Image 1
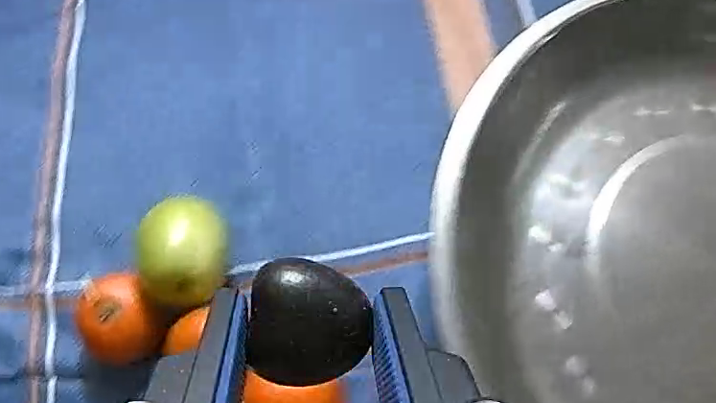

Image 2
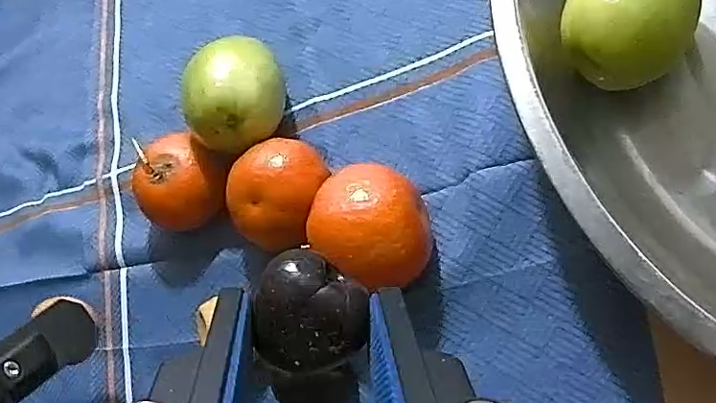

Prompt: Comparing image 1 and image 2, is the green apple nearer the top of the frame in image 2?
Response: Yes

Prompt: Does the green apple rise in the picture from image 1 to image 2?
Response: Yes

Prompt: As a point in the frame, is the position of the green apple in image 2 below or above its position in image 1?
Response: Above

